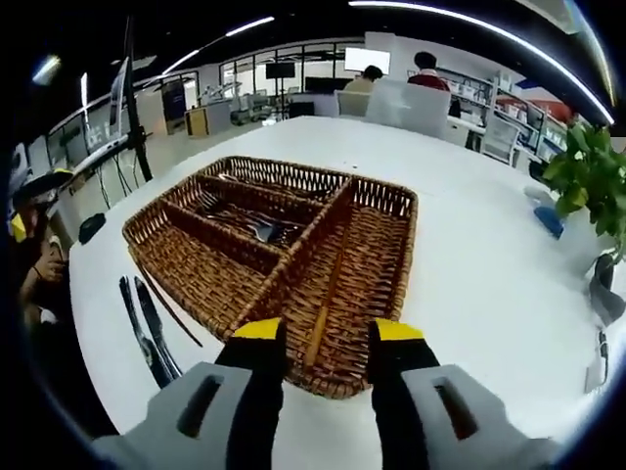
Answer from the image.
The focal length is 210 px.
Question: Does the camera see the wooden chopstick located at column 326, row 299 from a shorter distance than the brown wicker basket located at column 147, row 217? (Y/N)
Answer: Y

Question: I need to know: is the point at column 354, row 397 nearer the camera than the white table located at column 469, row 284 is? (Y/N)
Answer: Y

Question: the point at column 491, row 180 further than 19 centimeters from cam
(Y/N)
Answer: Y

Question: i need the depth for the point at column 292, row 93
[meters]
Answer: ~3.922 meters

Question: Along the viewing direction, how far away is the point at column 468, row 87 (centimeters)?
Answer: ~279.2 centimeters

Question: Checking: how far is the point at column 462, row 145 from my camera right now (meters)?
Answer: ~2.112 meters

